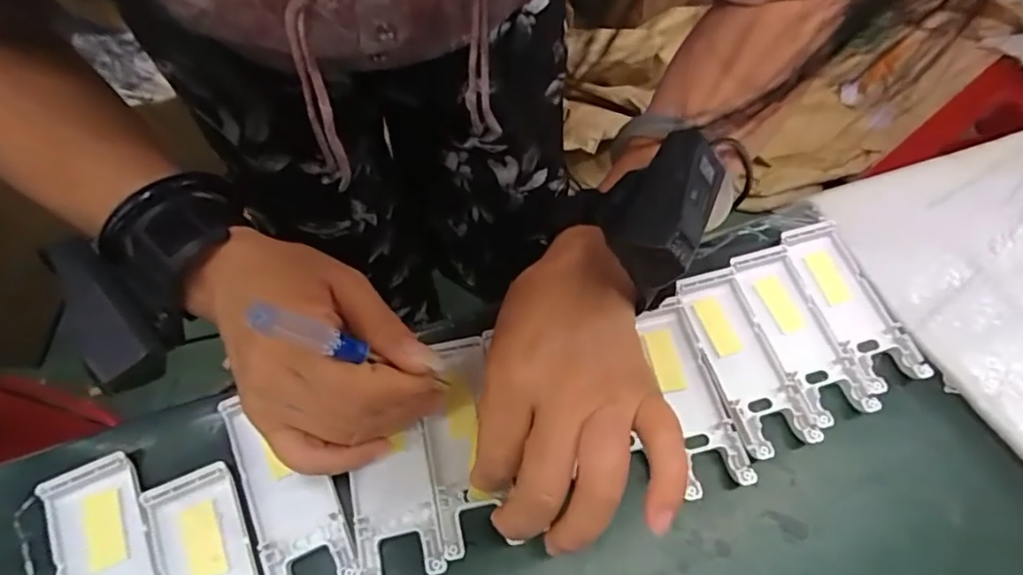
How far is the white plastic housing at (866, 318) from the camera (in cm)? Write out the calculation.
Edges: (807, 225), (913, 379)
Actual span ≈ 11.3 cm
Apparent span = √((913 − 807)² + (379 − 225)²) = 187 px
Focal length ≈ 600 px
Distance = focal length × actual span ÷ apparent span = 600 × 11.3 ÷ 187 = 36.3 cm
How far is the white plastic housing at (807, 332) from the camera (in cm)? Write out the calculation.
Edges: (760, 250), (864, 413)
Actual span ≈ 11.1 cm
Apparent span = √((864 − 760)² + (413 − 250)²) = 193 px
Distance = focal length × actual span ÷ apparent span = 600 × 11.1 ÷ 193 = 34.5 cm
